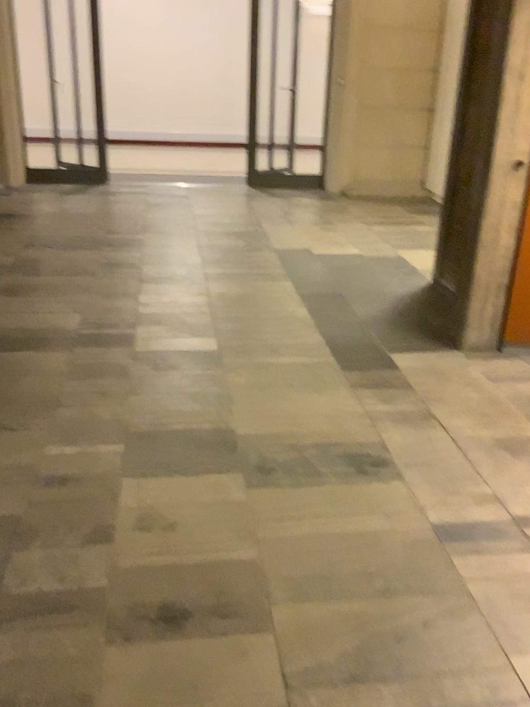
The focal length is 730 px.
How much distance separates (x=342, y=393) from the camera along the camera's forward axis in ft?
11.4

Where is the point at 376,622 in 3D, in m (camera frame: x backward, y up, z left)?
(-2.03, -0.76, -0.32)

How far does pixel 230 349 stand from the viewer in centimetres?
392

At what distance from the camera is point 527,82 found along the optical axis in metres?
3.42

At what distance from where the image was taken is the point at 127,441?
9.66 feet

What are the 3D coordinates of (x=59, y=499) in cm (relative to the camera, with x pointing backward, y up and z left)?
(-254, -51, 71)

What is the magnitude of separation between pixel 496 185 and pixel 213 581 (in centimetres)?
253

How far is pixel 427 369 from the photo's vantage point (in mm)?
3793

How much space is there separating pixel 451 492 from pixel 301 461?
581 millimetres

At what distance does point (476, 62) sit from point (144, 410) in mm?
3158

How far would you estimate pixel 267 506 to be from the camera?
2548mm

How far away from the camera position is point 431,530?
96.6 inches

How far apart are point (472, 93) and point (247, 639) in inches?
155

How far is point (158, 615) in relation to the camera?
2013 millimetres

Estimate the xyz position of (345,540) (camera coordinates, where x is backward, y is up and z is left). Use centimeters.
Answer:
(-239, -62, -27)

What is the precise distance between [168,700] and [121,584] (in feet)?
1.51

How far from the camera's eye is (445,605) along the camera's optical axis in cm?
211

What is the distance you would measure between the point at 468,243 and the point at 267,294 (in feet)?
4.40
